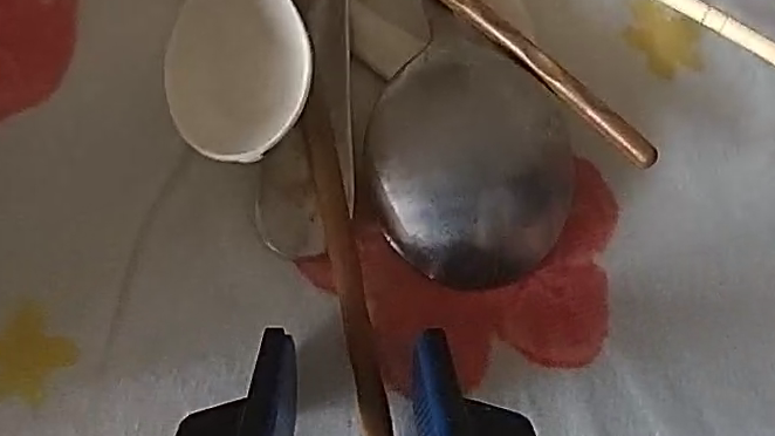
Query: Seen from behind a backlit sign showing this photo, does the cream spoon at (x=230, y=68) appear to the left or right of the brown chopstick at (x=358, y=302)?
A. right B. left
Result: A. right
Query: If the right half of the photo were blacked out, could you still see the cream spoon at (x=230, y=68)?
A. no B. yes
Result: B. yes
Query: If you crop this photo from the top edge downward, is the cream spoon at (x=230, y=68) the last of the two to be cut away, compared with the brown chopstick at (x=358, y=302)?
A. yes B. no
Result: B. no
